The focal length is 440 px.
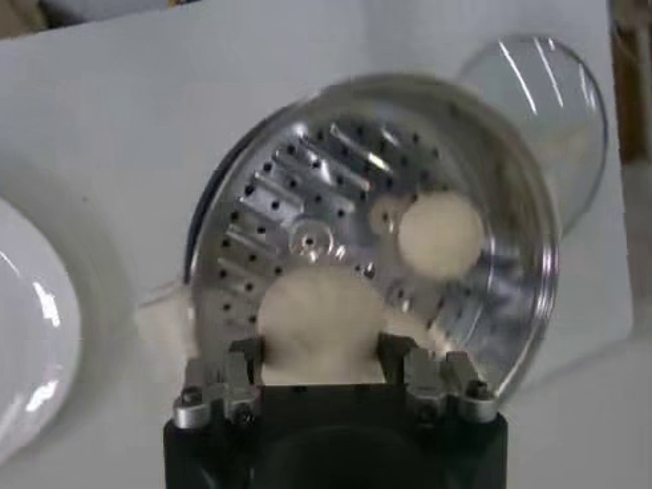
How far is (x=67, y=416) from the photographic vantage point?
0.46 meters

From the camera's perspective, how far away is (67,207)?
0.44 m

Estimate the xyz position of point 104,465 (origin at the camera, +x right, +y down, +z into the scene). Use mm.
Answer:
(-248, 247, 478)

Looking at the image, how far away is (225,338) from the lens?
1.197 feet

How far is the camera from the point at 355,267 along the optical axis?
0.39m

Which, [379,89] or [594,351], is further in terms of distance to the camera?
[594,351]

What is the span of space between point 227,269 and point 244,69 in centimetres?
24.8

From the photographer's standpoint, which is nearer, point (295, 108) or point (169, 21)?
point (295, 108)

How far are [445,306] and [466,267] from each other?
6.3cm

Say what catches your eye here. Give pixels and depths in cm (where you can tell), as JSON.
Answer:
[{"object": "held baozi", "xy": [322, 318]}, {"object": "tray", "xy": [282, 226], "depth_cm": 36.7}]

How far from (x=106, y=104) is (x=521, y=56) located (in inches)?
20.60

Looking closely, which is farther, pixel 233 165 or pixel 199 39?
pixel 199 39

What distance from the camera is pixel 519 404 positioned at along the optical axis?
26.72 inches

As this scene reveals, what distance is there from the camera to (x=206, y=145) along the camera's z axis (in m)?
0.48

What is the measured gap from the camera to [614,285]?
0.72m

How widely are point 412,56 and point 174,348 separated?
1.465 feet

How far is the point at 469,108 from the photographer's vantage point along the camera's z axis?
12.75 inches

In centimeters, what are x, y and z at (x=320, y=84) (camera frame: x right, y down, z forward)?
(-0.7, -18.6, 51.4)
